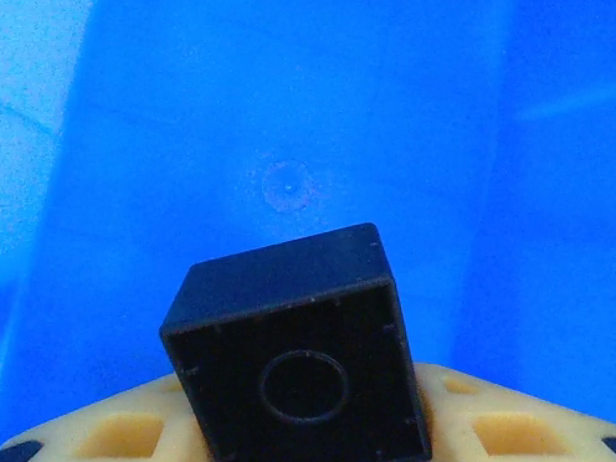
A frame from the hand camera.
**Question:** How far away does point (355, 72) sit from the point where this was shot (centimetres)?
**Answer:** 14.7

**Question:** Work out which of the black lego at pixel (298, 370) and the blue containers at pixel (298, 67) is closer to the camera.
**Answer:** black lego

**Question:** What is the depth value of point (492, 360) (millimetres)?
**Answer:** 140

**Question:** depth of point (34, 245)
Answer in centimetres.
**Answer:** 12.4

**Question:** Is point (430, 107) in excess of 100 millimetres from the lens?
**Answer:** Yes.

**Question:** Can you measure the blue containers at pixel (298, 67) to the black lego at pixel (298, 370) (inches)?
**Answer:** 3.9

